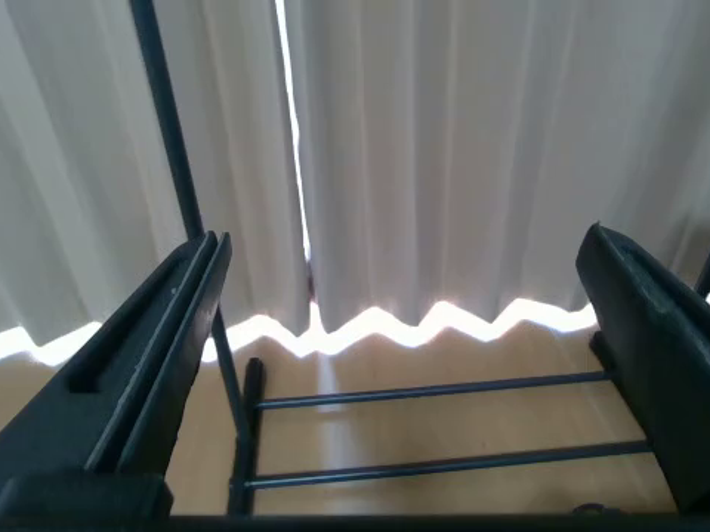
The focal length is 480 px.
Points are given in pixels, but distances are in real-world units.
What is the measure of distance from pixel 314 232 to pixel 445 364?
0.395m

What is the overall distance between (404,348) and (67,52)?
0.825 metres

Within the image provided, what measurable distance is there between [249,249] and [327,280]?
177mm

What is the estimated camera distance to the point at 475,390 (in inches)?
37.83

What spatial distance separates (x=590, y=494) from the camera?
2.566ft

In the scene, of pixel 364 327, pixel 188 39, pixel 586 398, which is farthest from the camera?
pixel 364 327

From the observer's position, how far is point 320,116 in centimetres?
82.3

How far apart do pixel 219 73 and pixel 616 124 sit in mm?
694

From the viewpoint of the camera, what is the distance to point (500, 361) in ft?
3.362

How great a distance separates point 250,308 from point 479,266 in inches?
20.44

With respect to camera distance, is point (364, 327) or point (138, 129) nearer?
point (138, 129)

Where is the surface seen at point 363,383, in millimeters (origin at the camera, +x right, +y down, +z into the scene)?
(15, 243, 1002)

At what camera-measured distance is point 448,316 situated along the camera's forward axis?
1108 mm

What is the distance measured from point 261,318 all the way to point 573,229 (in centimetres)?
70.5

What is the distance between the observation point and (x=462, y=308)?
109.6 cm

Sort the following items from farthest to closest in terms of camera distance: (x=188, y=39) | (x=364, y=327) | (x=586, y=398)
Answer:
(x=364, y=327) → (x=586, y=398) → (x=188, y=39)

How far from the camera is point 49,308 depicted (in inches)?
42.40

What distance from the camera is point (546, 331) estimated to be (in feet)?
3.557

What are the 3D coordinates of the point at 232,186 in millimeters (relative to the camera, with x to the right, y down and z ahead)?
(-237, -154, 939)

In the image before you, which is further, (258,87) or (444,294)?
(444,294)

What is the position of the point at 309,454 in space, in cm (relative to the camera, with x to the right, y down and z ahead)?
(-8.3, 34.0, 87.3)

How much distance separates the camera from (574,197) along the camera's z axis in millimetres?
928
